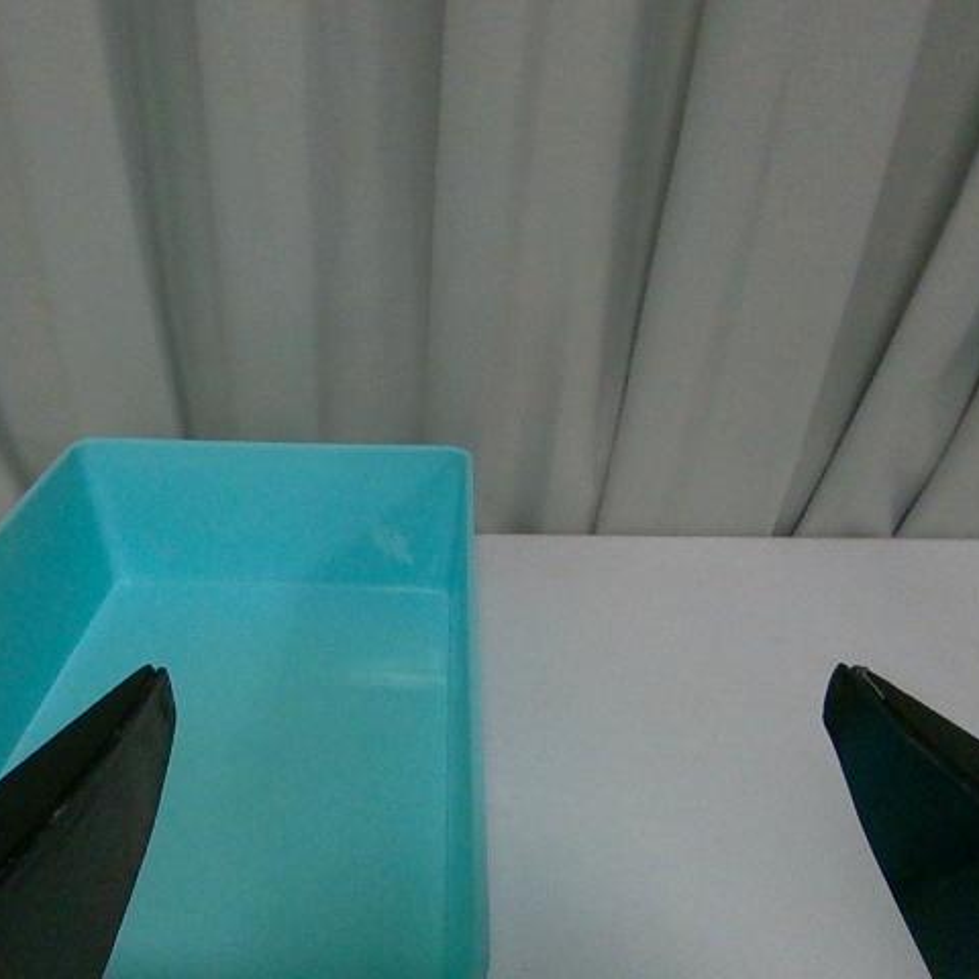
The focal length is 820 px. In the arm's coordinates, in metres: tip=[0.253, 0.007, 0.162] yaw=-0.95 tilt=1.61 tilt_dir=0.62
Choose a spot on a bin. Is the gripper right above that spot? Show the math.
Bin: pixel (468, 614)
Where the gripper would land: below the image
Error right in the image ≈ 0.019 m
Error up in the image ≈ 0.212 m
Image right, in the arm's axes = (cos(yaw), sin(yaw)) = (cos(-0.95), sin(-0.95)) = (0.582, -0.813)
Image up, in the arm's axes = (-sin(yaw), cos(yaw)) = (0.813, 0.582)
Move = error right × image right + error up × image up = 0.019 × (0.582, -0.813) + 0.212 × (0.813, 0.582) = (0.183, 0.108) m
Goal = tip + move = (0.253, 0.007) + (0.183, 0.108) = (0.436, 0.115) m
Length of the move = √(0.183² + 0.108²) = 0.212 m
Lined up (within 0.02 m)? 0.212 ≥ 0.02, so no
